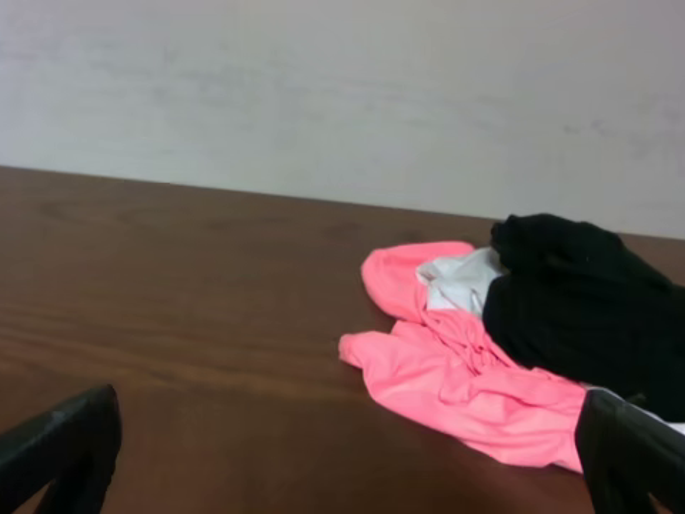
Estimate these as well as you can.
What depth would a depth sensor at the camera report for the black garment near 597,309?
approx. 320 millimeters
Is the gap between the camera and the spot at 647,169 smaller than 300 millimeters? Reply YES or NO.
NO
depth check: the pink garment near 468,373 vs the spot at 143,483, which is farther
the pink garment near 468,373
